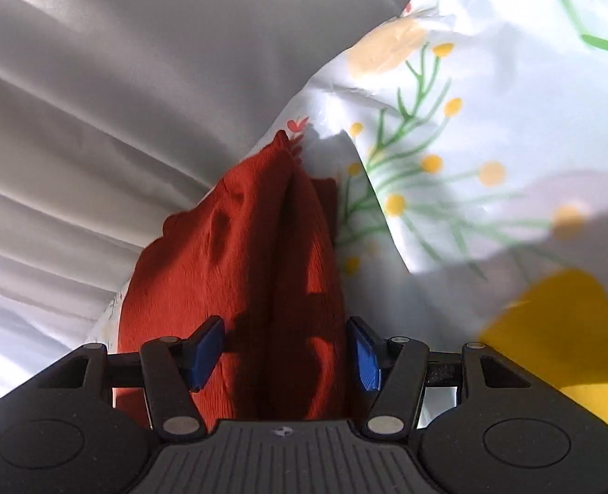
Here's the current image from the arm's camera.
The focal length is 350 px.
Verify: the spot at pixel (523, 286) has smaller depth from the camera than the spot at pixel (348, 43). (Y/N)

Y.

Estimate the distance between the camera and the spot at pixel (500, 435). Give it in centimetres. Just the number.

5.0

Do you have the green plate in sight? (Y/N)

N.

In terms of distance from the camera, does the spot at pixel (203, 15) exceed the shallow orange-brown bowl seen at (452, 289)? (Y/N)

No shallow orange-brown bowl in view.

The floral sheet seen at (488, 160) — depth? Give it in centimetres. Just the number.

13.4

